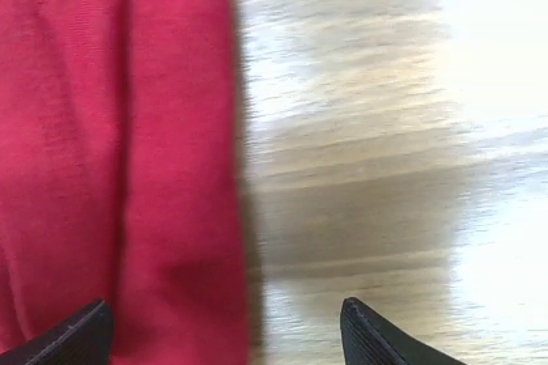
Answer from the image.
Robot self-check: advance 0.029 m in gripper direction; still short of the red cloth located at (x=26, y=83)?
Yes.
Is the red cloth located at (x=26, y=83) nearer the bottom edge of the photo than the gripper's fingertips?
No.
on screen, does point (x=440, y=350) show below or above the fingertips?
Below.
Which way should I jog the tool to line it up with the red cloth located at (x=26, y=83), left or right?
left
